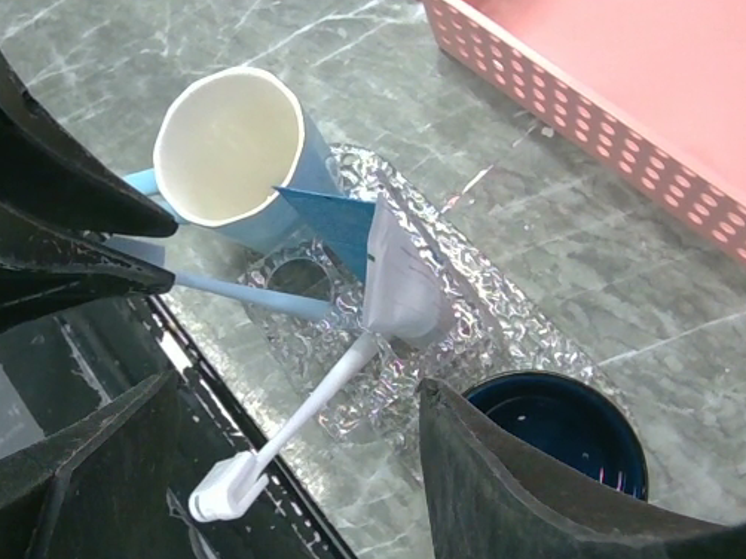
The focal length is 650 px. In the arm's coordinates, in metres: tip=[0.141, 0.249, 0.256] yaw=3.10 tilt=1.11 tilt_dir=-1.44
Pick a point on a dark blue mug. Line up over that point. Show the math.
Dark blue mug: pixel (546, 408)
Where the gripper would land: (448, 425)
Offset right in the picture: about 0.054 m
Offset up in the picture: about 0.007 m
Picture right, in the arm's axes = (cos(yaw), sin(yaw)) = (cos(3.10), sin(3.10)) = (-0.999, 0.042)
Picture up, in the arm's axes = (-sin(yaw), cos(yaw)) = (-0.042, -0.999)
Move = offset right * picture right + offset up * picture up = 0.054 * (-0.999, 0.042) + 0.007 * (-0.042, -0.999) = (-0.054, -0.005) m
New position = tip + move = (0.141, 0.249) + (-0.054, -0.005) = (0.087, 0.244) m
Length of the move = sqrt((-0.054)^2 + (-0.005)^2) = 0.054 m
Lined up before moving (within 0.02 m)? 0.054 >= 0.02, so no
